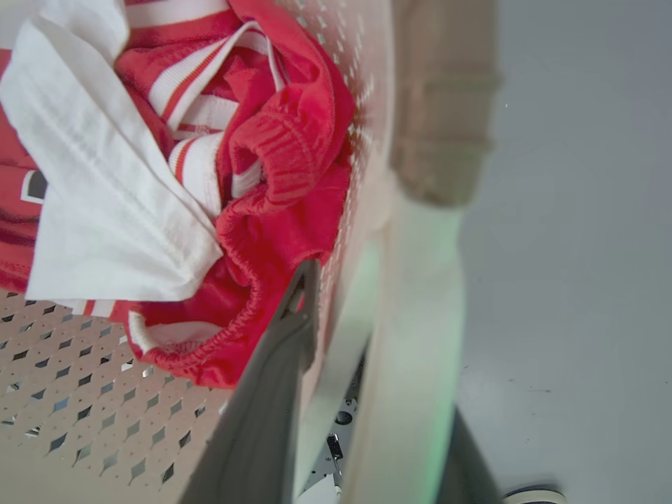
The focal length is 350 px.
From where the picture was taken, point (x=150, y=173) is about fourteen centimetres away.
Point (x=148, y=208) sits fourteen centimetres from the camera.
In the real scene, point (x=120, y=261) and point (x=72, y=166) are separated by four centimetres, point to point.
The estimated depth of point (x=120, y=261) from the camera is fourteen centimetres.
Taking depth into account, point (x=178, y=161) and point (x=148, y=208) are two centimetres apart.
